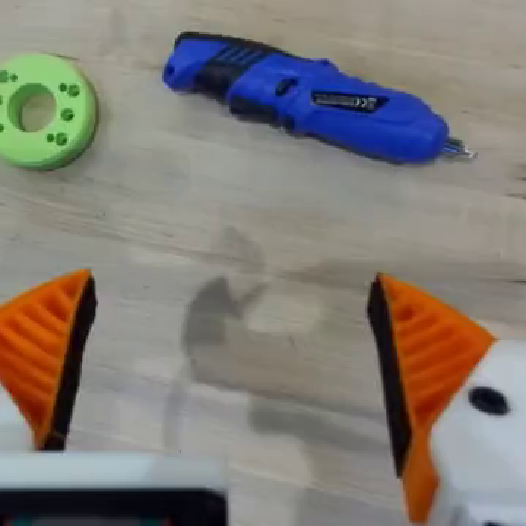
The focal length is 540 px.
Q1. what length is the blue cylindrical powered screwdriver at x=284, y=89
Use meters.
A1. 0.218

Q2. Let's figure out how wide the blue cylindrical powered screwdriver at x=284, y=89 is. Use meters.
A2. 0.051

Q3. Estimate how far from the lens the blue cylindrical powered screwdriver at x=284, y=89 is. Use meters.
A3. 0.369

